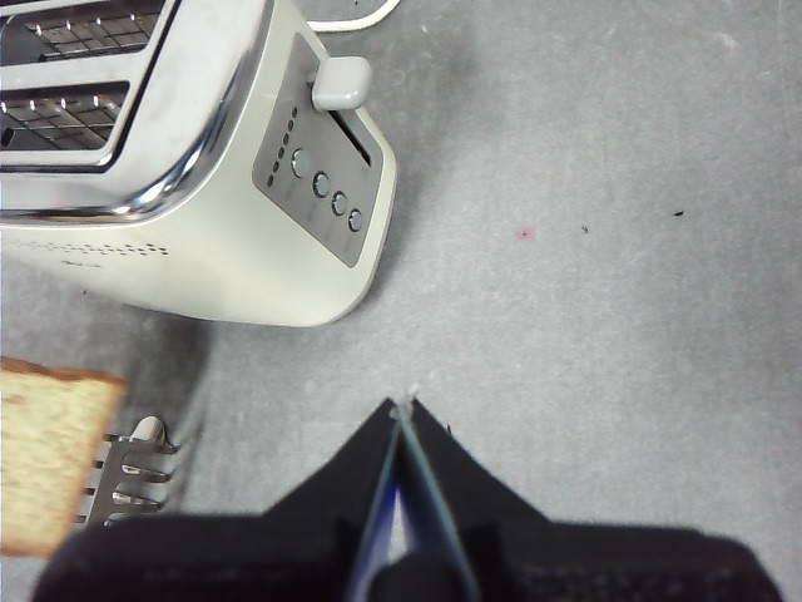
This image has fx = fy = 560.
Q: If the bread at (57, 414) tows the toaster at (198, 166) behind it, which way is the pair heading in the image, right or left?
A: left
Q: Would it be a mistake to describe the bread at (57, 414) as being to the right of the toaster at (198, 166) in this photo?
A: yes
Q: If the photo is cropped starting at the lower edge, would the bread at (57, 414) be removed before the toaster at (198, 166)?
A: yes
